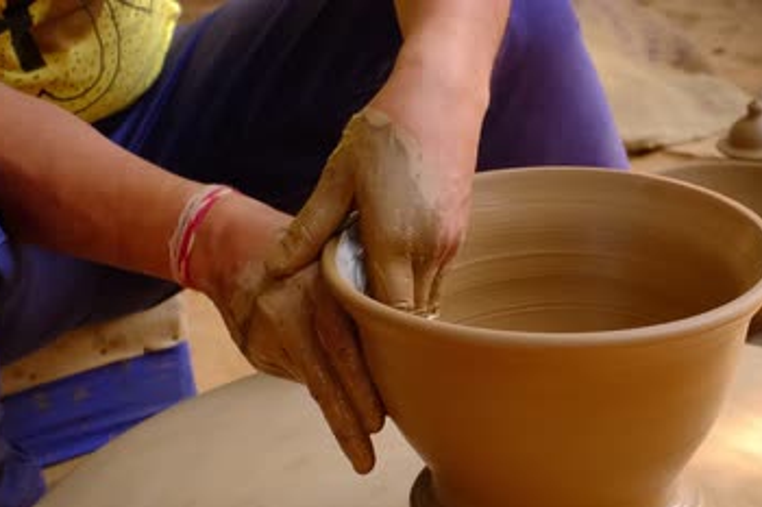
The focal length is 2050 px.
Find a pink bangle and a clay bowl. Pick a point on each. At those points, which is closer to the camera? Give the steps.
Pink bangle: pixel (190, 229), depth ~ 123.0 cm
Clay bowl: pixel (569, 347), depth ~ 101.6 cm
Compare the depths: 101.6 < 123.0
Answer: clay bowl
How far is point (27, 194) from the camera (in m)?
1.315
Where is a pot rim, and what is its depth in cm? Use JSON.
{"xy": [595, 336], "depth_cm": 101.8}
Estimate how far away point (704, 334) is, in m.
1.045
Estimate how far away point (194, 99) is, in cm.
153.8
